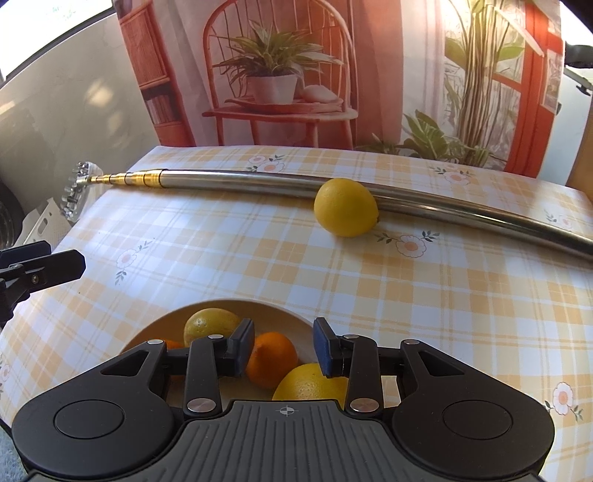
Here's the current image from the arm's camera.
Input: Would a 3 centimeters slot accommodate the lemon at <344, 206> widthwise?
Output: no
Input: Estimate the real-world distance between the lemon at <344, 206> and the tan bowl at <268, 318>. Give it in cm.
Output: 11.8 centimeters
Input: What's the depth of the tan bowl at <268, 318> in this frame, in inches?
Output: 7.8 inches
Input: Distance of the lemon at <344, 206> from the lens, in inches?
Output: 9.4 inches
